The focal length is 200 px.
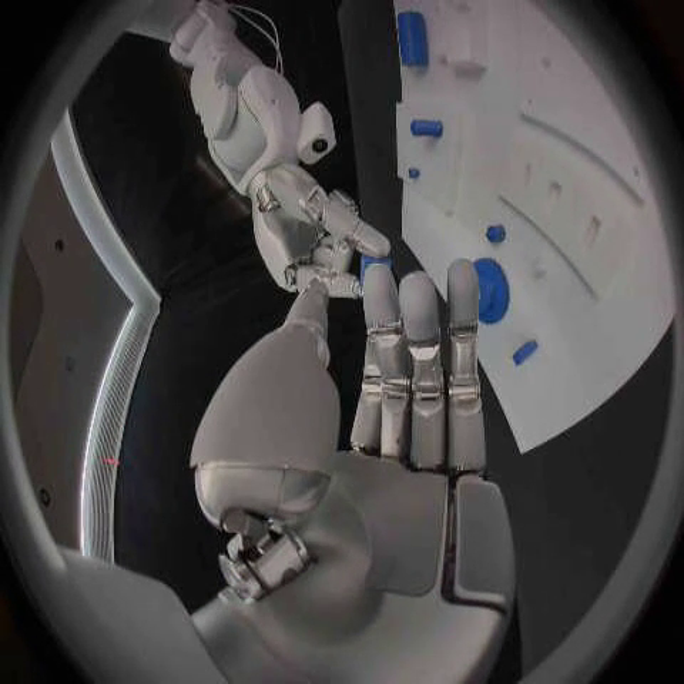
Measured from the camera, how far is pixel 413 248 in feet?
1.131

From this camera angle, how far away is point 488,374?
0.709 ft

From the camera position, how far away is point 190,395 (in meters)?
0.776

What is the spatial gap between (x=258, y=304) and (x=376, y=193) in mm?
831

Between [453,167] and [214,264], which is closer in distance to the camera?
[453,167]

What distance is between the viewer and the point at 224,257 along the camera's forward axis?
1.451 meters

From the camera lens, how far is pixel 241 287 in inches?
45.52

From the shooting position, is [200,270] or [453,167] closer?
[453,167]

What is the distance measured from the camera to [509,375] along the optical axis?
180 millimetres

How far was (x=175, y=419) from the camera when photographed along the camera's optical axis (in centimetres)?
71.2

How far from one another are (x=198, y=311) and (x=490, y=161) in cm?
152.3

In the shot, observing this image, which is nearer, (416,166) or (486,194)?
(486,194)

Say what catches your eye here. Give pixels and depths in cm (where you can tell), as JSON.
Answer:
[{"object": "gear", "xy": [488, 289], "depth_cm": 17.0}, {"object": "board", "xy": [599, 287]}]

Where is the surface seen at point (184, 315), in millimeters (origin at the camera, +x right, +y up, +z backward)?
(-1173, 158, -1126)

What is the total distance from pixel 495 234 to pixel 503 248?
1.7cm

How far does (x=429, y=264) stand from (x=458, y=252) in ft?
0.275

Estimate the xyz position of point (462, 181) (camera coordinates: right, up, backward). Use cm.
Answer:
(13.4, 14.7, -16.9)

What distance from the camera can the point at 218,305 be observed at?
1.103m
